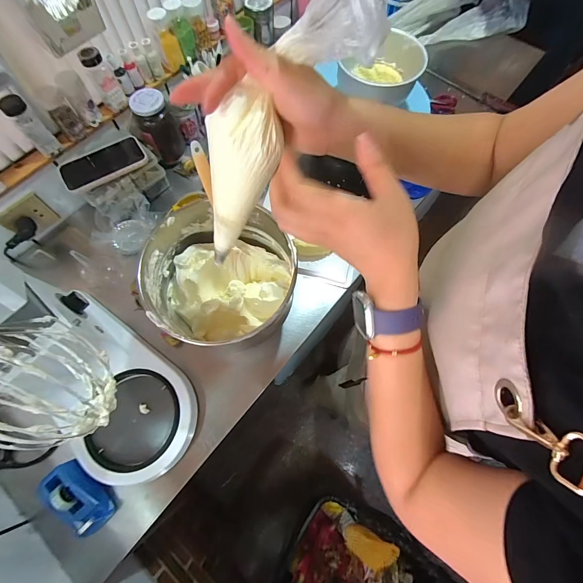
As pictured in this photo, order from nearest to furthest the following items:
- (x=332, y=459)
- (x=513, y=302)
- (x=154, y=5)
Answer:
(x=513, y=302), (x=154, y=5), (x=332, y=459)

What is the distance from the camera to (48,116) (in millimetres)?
589

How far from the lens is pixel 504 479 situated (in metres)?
0.21

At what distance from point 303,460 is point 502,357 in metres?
1.24

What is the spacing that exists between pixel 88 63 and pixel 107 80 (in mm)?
43

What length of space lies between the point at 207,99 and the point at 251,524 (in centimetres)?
124.6

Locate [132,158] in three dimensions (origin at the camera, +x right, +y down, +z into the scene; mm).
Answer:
(-390, -324, 759)

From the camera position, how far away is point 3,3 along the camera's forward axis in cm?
46.2

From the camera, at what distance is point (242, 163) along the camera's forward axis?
0.978 ft

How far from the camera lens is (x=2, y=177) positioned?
587 mm

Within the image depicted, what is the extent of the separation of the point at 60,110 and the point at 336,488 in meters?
1.40

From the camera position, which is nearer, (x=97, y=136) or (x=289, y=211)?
(x=289, y=211)

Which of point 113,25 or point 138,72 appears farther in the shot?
point 138,72

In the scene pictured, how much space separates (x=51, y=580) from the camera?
1.547ft

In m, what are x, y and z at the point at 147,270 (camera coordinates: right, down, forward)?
(-0.223, -0.032, 0.477)

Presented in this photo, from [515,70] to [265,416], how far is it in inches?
58.92

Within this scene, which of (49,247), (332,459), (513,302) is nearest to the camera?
(513,302)

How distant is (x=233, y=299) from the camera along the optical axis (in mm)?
544

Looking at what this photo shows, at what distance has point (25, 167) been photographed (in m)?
0.61

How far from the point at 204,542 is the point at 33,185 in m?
0.98

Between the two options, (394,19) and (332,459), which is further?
(332,459)

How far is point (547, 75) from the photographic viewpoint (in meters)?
1.71

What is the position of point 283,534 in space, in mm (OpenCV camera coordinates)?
(-29, 823, 1064)
